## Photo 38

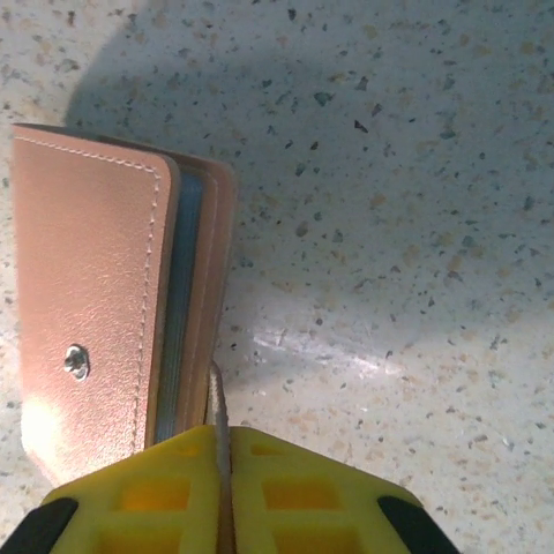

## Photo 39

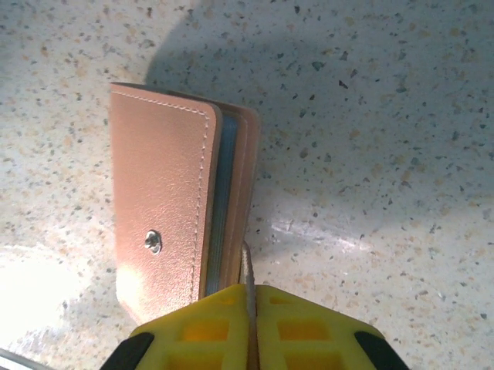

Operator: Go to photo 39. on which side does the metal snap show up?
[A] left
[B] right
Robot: [A] left
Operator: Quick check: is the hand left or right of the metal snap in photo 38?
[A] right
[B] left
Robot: [A] right
